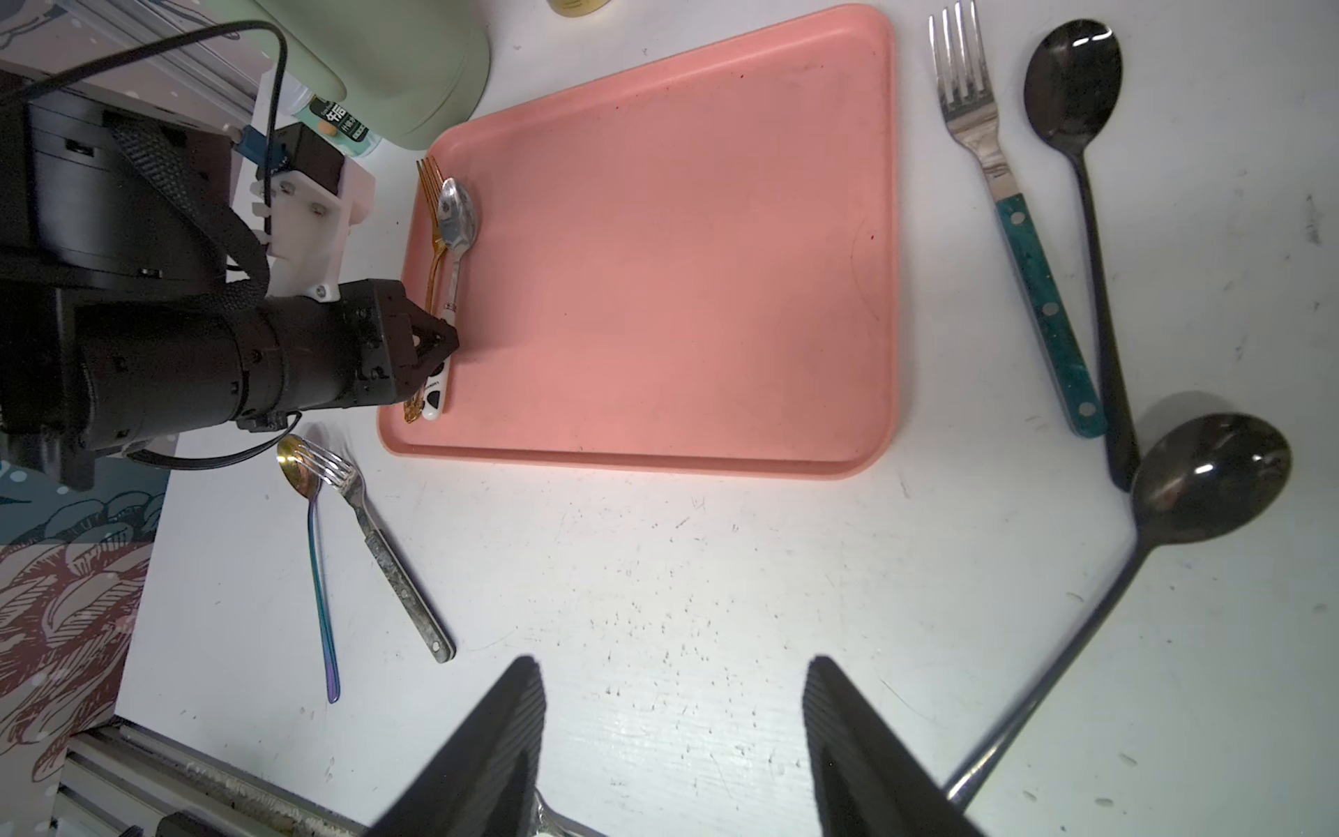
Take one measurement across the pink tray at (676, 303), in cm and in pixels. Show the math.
Real span ~ 27.4 cm
Opposite edges: (637, 468), (639, 67)
Apparent span = sqrt((639 - 637)**2 + (468 - 67)**2) = 401 px
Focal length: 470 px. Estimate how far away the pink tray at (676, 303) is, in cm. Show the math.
Depth = focal length * real span / apparent span = 470 * 27.4 / 401 = 32.1 cm
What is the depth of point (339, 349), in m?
0.25
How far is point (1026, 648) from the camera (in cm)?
20.9
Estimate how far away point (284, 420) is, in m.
0.24
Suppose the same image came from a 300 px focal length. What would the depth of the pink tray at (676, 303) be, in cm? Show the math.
Depth = focal length * real span / apparent span = 300 * 27.4 / 401 = 20.5 cm
